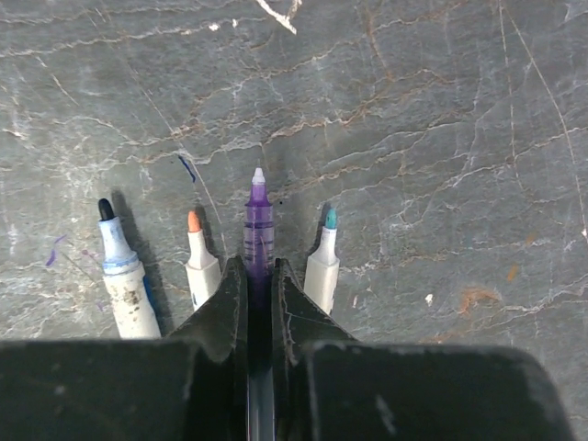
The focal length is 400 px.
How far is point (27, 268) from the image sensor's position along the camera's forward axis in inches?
5.71

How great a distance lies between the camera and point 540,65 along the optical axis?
0.510ft

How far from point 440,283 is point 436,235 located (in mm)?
22

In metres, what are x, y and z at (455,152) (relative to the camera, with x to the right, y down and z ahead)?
(0.063, -0.027, 0.159)

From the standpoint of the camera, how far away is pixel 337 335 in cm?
8.2

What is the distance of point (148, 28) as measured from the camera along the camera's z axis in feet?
0.427

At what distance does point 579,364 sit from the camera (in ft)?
0.651

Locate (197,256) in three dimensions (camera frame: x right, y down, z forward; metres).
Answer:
(-0.037, 0.014, 0.149)

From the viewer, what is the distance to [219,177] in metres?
0.147

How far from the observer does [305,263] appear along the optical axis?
16.1 centimetres

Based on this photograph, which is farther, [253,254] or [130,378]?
[253,254]

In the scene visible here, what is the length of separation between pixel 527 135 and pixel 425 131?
0.139 feet

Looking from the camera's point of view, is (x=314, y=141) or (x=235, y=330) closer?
(x=235, y=330)

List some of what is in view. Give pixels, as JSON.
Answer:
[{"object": "uncapped purple pen", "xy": [257, 229]}]

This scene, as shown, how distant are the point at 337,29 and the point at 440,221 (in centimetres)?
8.5

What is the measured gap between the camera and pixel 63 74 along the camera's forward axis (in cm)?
13.0

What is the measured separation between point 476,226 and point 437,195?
0.023m
